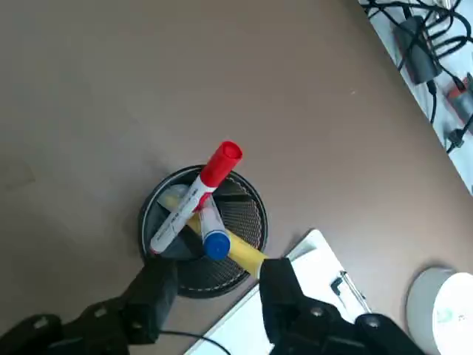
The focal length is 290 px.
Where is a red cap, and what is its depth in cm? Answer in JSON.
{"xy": [229, 153], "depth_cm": 16.9}
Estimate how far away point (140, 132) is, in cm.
27.4
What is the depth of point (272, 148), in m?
0.327
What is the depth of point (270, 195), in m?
0.322
